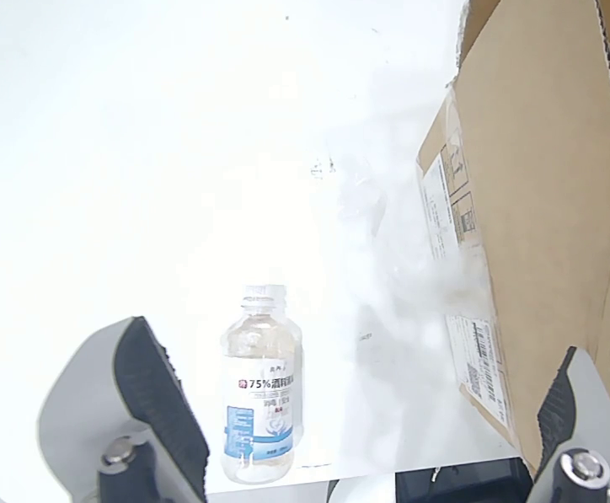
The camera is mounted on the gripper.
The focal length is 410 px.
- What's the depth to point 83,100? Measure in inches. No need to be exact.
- Roughly 17 in from the viewpoint.
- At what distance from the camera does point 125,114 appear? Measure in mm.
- Approximately 428 mm.
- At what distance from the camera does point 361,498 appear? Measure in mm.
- The depth is 652 mm.
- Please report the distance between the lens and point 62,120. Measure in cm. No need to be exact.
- Depth: 43 cm.
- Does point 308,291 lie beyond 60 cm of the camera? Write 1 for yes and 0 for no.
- 0
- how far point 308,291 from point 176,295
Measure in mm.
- About 130 mm, straight-line.
